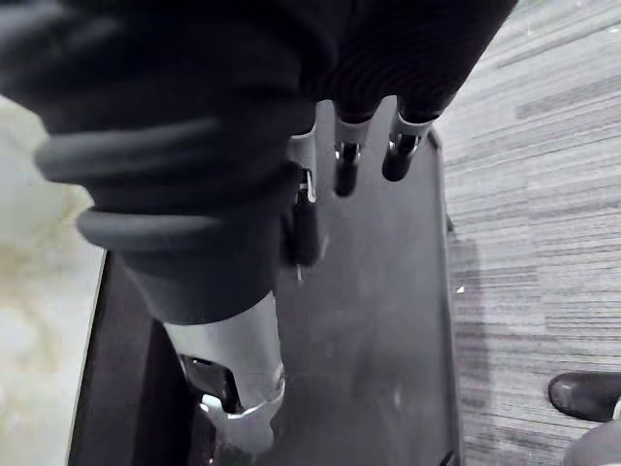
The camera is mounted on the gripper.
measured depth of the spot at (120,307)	3.7in
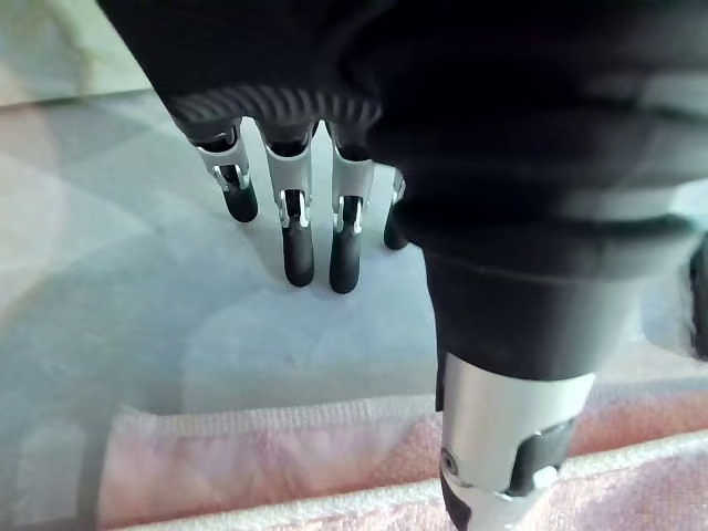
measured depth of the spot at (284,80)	2.8in
